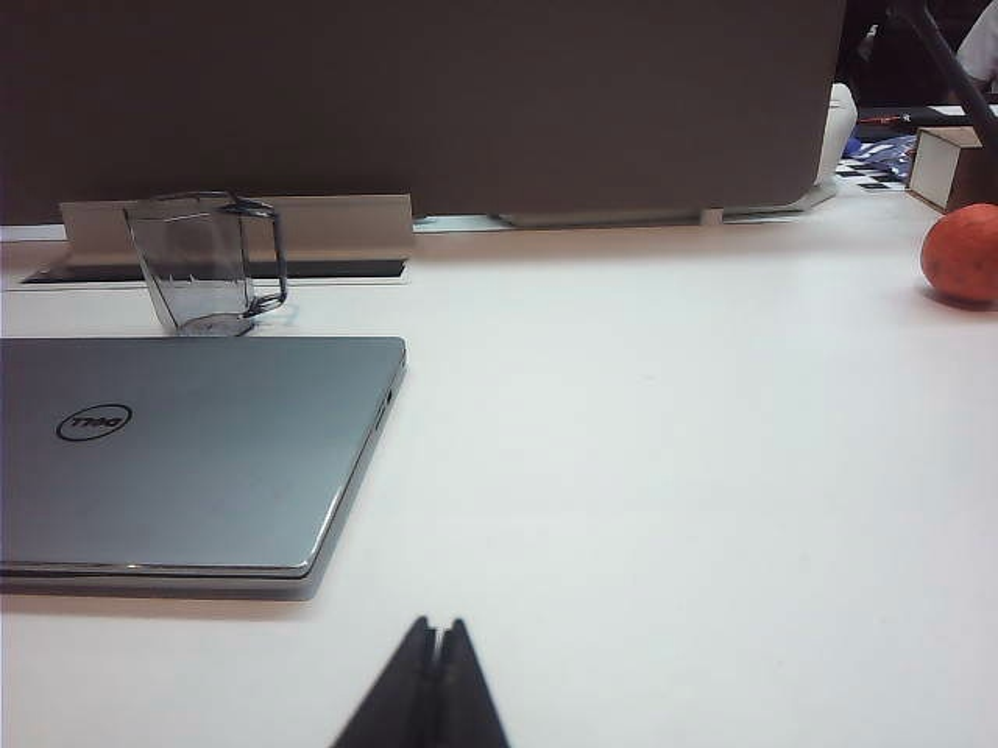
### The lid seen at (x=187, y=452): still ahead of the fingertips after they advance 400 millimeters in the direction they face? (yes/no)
No.

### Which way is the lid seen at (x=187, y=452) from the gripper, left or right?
Left.

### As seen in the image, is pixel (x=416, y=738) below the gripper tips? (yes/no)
Yes.

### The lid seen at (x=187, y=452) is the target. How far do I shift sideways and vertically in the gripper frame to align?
Left by 169 millimeters / down by 157 millimeters.

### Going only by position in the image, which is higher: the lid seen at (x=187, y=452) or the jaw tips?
The lid seen at (x=187, y=452).

